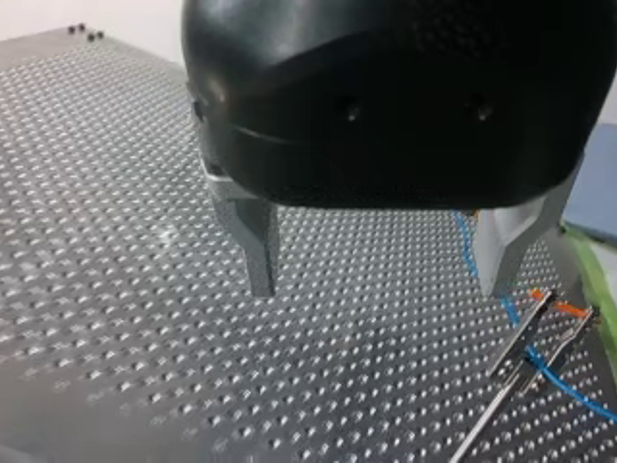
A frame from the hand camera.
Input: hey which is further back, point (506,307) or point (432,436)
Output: point (506,307)
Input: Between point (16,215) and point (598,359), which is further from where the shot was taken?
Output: point (598,359)
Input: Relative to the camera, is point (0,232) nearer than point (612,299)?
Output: yes
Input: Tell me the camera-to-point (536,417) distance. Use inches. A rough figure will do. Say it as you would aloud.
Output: nineteen inches
